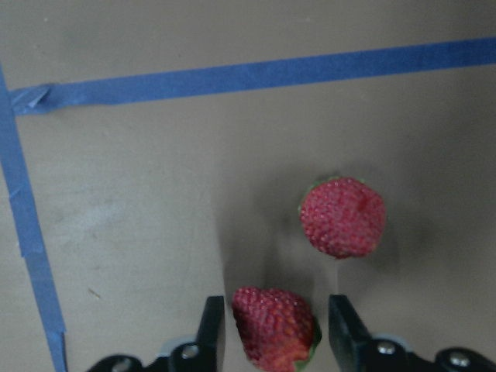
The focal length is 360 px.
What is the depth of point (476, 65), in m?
0.138
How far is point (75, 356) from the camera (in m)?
0.166
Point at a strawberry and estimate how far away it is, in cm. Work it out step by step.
Location: (342, 211)
Edges: (304, 198), (381, 236)
Size in the image = sqrt((381 - 304)^2 + (236 - 198)^2) = 86 px
True size: about 3.1 cm
Depth = focal length * true size / size in the image = 360 * 3.1 / 86 = 13.0 cm
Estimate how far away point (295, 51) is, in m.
0.136
